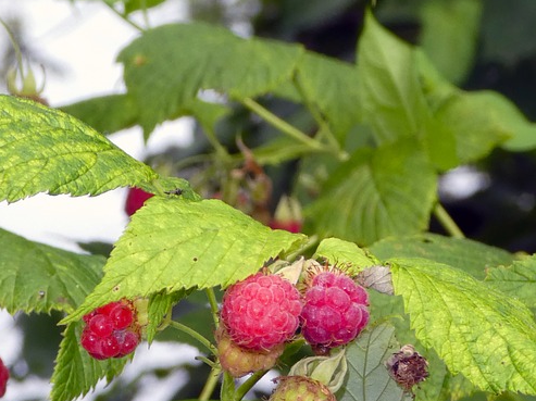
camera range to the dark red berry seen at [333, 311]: 31.8 centimetres
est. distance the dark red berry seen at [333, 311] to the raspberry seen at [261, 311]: 1.5 centimetres
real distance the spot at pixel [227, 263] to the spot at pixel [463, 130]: 28.1 centimetres
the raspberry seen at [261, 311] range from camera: 31.1 centimetres
